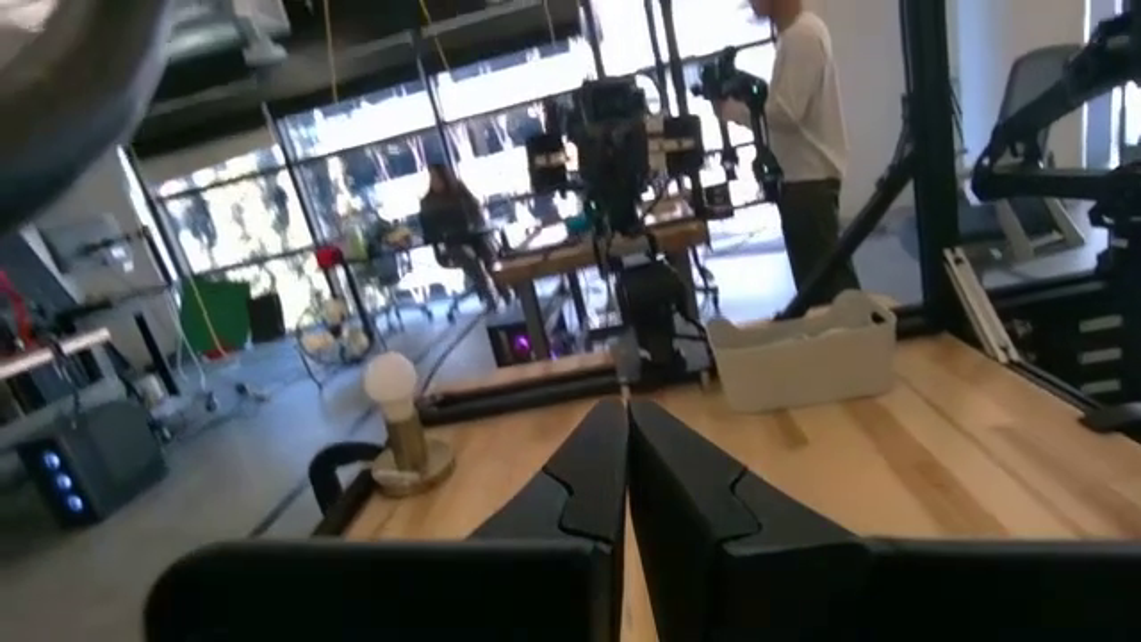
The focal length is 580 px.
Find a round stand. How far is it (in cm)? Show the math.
Pixel: (402, 482)
Edges: (373, 479), (454, 458)
Apparent size = √((454 − 373)² + (479 − 458)²) = 84 px
Real size ≈ 9.4 cm
Depth = focal length × real size / apparent size = 580 × 9.4 / 84 = 64.9 cm
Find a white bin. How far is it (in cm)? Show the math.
Pixel: (813, 359)
Edges: (720, 372), (894, 336)
Apparent size = √((894 − 720)² + (372 − 336)²) = 178 px
Real size ≈ 18.2 cm
Depth = focal length × real size / apparent size = 580 × 18.2 / 178 = 59.3 cm
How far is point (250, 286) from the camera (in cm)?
467.7
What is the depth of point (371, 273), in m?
4.388
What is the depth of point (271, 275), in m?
4.653
